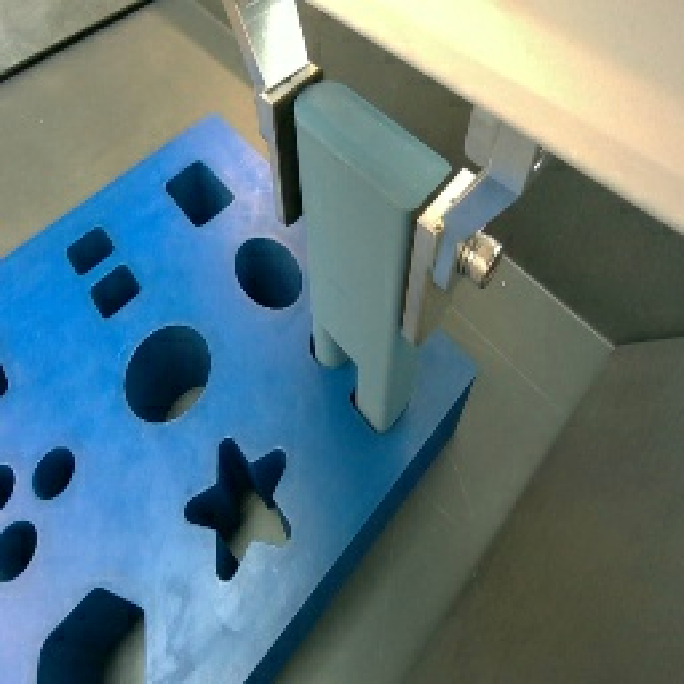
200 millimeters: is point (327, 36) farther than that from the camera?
Yes
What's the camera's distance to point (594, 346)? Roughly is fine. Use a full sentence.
From the viewpoint of this photo, point (594, 346) is 272 millimeters away.
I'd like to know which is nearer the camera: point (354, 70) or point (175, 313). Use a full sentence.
Depth-wise, of point (354, 70) and point (175, 313), the nearer is point (175, 313).
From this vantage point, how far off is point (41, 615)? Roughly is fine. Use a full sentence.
Point (41, 615) is at a depth of 164 millimeters.
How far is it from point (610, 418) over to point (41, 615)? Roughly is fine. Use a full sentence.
Measured point to point, point (610, 418) and point (41, 615) are 277 millimeters apart.
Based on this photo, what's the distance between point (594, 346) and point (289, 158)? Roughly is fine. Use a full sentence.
In the real scene, point (594, 346) and point (289, 158) are separated by 234 millimeters, point to point.
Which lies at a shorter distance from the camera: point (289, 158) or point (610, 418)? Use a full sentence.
Comparing how far point (289, 158) and point (610, 418) are from the camera, the nearer is point (289, 158).
